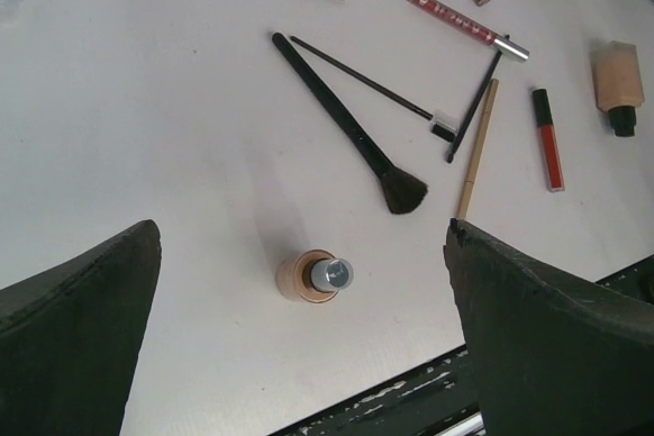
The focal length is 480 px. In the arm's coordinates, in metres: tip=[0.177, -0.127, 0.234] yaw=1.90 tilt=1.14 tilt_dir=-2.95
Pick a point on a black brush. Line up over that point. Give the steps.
Black brush: at (405, 190)
Going straight down, the gripper lands at: (219, 267)
Offset right in the picture ≈ 0.152 m
Offset up in the picture ≈ 0.064 m
Picture right, in the arm's axes = (cos(yaw), sin(yaw)) = (cos(1.90), sin(1.90)) = (-0.323, 0.946)
Picture up, in the arm's axes = (-sin(yaw), cos(yaw)) = (-0.946, -0.323)
Move = offset right × picture right + offset up × picture up = 0.152 × (-0.323, 0.946) + 0.064 × (-0.946, -0.323) = (-0.110, 0.123) m
Target = tip + move = (0.177, -0.127) + (-0.110, 0.123) = (0.067, -0.004) m
Length of the move = √((-0.110)² + 0.123²) = 0.165 m
Lined up to begin with (within 0.02 m)? 0.165 ≥ 0.02, so no
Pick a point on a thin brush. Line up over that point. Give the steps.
Thin brush: at (442, 128)
Going straight down, the gripper lands at: (219, 267)
Offset right in the picture ≈ 0.198 m
Offset up in the picture ≈ 0.127 m
Picture right, in the arm's axes = (cos(yaw), sin(yaw)) = (cos(1.90), sin(1.90)) = (-0.323, 0.946)
Picture up, in the arm's axes = (-sin(yaw), cos(yaw)) = (-0.946, -0.323)
Move = offset right × picture right + offset up × picture up = 0.198 × (-0.323, 0.946) + 0.127 × (-0.946, -0.323) = (-0.184, 0.146) m
Target = tip + move = (0.177, -0.127) + (-0.184, 0.146) = (-0.007, 0.019) m
Length of the move = √((-0.184)² + 0.146²) = 0.235 m
Lined up to begin with (within 0.02 m)? 0.235 ≥ 0.02, so no
